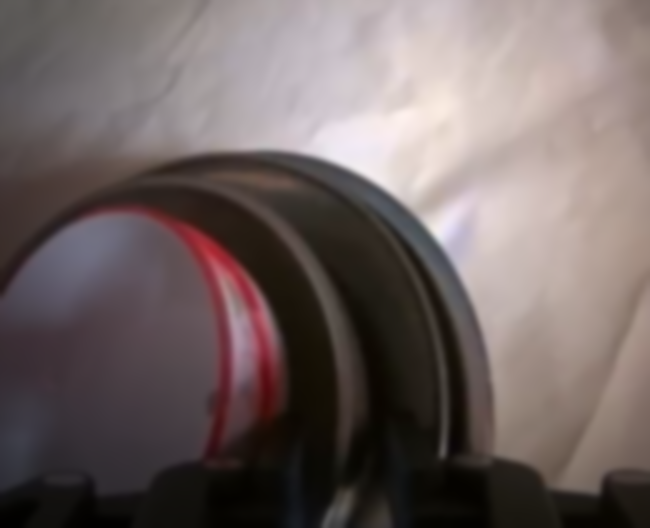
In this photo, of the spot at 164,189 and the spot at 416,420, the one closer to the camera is the spot at 416,420.
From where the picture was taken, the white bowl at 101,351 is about 15.3 cm away.
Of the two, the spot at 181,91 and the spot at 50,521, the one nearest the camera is the spot at 50,521.
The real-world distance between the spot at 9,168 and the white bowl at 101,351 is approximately 19.0 cm.
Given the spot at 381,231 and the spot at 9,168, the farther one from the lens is the spot at 9,168.
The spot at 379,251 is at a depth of 15.5 cm.
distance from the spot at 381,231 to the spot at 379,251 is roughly 0.5 cm
